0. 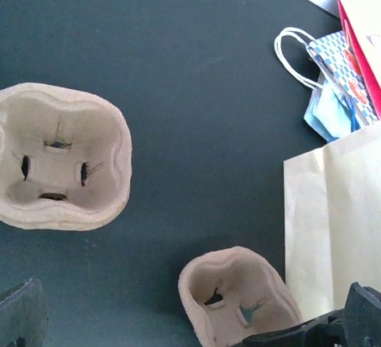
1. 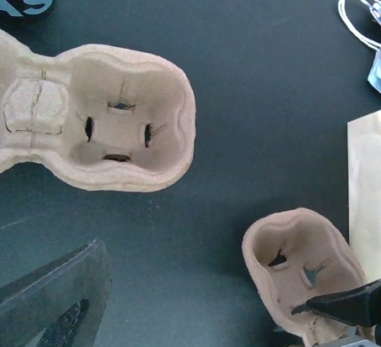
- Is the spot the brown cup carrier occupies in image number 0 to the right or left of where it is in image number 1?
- left
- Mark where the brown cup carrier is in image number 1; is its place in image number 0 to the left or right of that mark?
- left
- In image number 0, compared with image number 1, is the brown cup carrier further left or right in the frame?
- left
